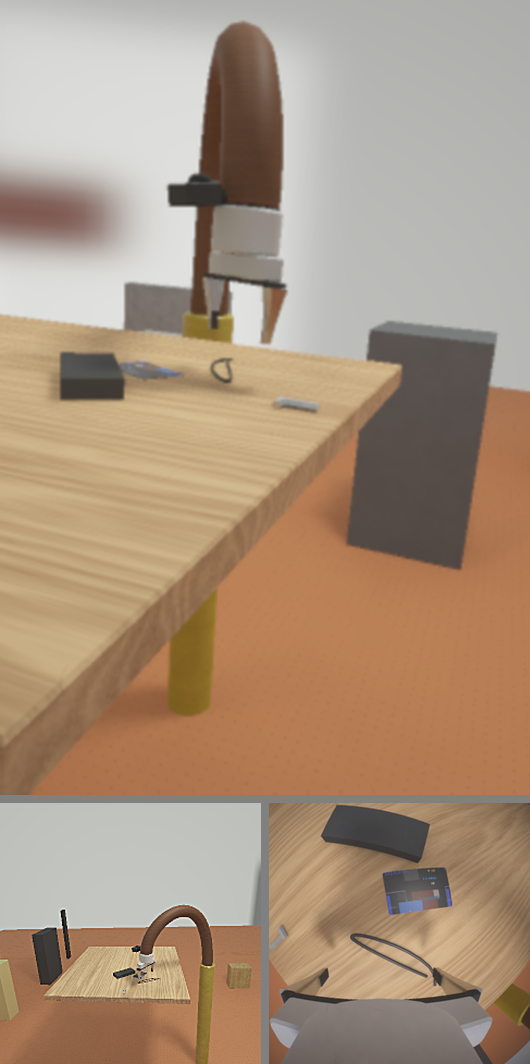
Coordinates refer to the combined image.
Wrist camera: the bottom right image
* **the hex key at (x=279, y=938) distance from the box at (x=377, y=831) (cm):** 19.2
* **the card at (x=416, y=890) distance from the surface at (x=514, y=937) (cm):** 20.7
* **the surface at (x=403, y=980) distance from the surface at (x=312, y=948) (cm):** 13.2
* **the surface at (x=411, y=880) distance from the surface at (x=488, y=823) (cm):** 20.4
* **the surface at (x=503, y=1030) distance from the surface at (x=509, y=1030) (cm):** 27.3
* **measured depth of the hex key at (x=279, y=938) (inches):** 5.8
